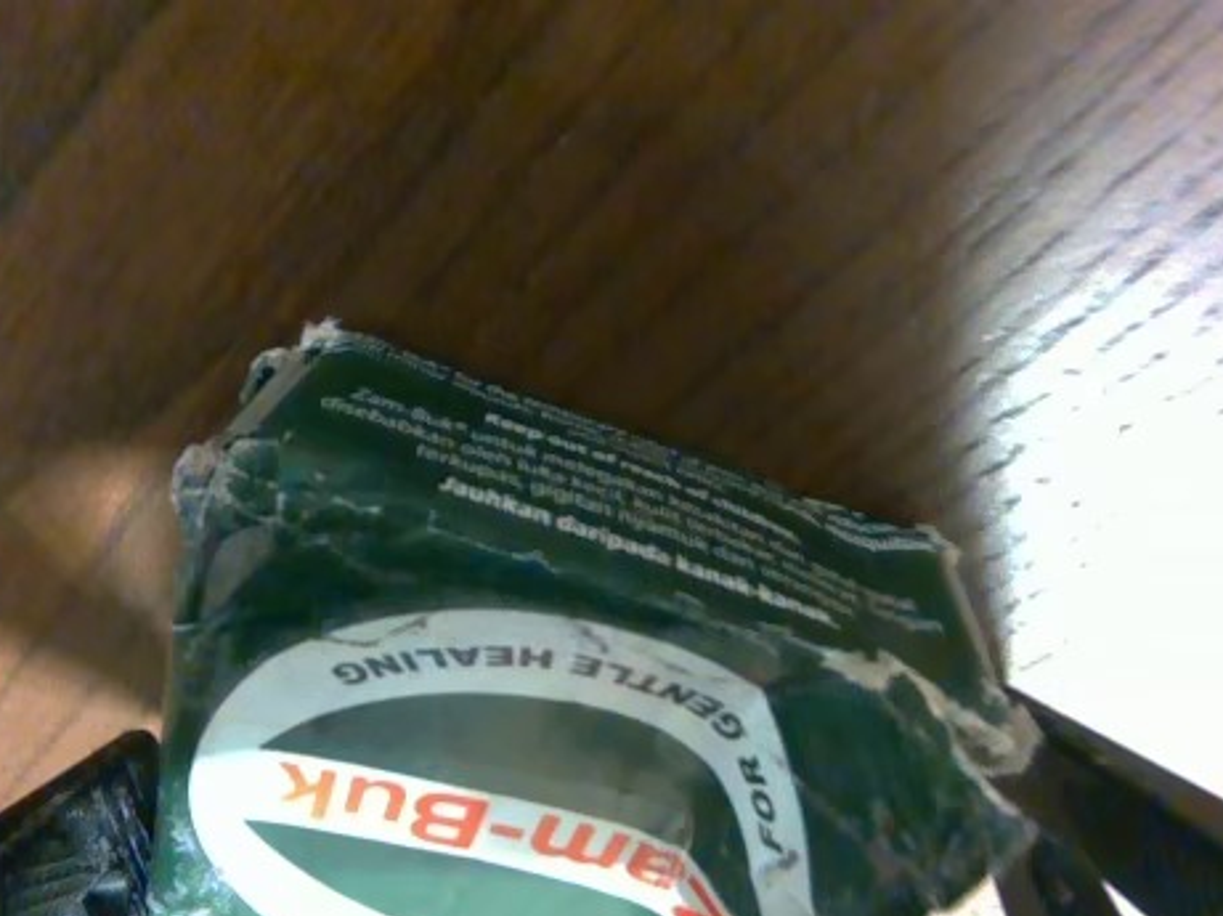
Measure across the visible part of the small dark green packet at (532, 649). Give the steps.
Physical size ≈ 6.3 cm
Opposite edges: (176, 631), (989, 674)
Size in pixels = √((989 - 176)² + (674 - 631)²) = 814 px
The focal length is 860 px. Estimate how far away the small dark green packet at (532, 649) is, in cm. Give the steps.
Distance from the camera = focal length × physical size / size in pixels = 860 × 6.3 / 814 = 6.7 cm
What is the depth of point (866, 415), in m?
0.077
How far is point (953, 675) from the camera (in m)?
0.065
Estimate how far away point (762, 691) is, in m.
0.062
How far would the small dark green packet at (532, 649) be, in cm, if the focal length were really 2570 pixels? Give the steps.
Distance from the camera = focal length × physical size / size in pixels = 2570 × 6.3 / 814 = 19.9 cm
